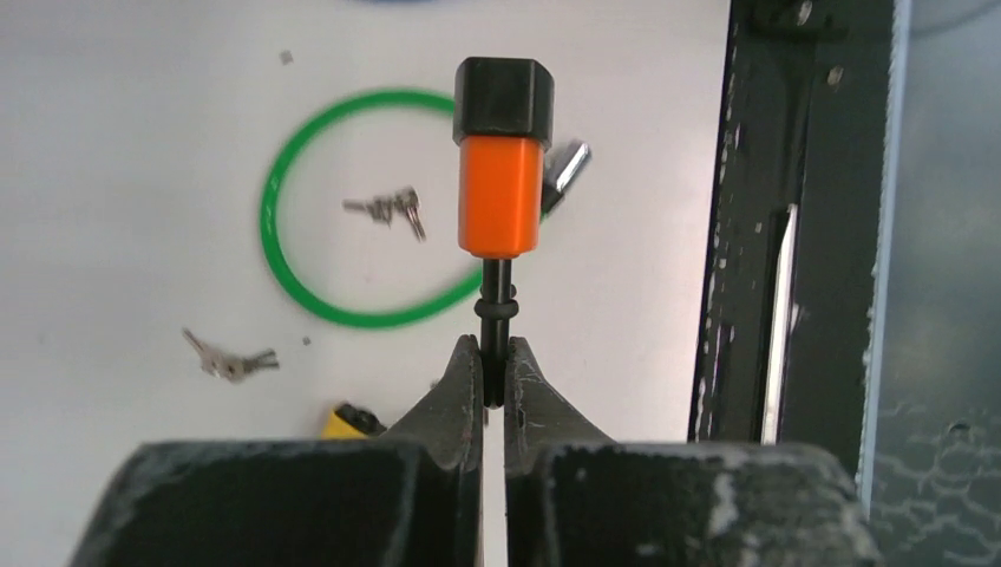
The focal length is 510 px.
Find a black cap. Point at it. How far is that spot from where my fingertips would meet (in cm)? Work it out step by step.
Where the fingertips would meet: at (497, 346), depth ~ 14.9 cm
Black cap: at (502, 85), depth ~ 10.7 cm
Ahead = object depth - fingertip depth = 10.7 - 14.9 = -4.2 cm
Right of the fingertips ~ 0.1 cm
Down from the fingertips ~ -6.0 cm
Distance = sqrt(ahead**2 + right**2 + down**2) = sqrt((-4.2)**2 + 0.1**2 + (-6.0)**2) = 7.3 cm
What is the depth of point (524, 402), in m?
0.094
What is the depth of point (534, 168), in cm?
11.3
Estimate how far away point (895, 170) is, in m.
0.380
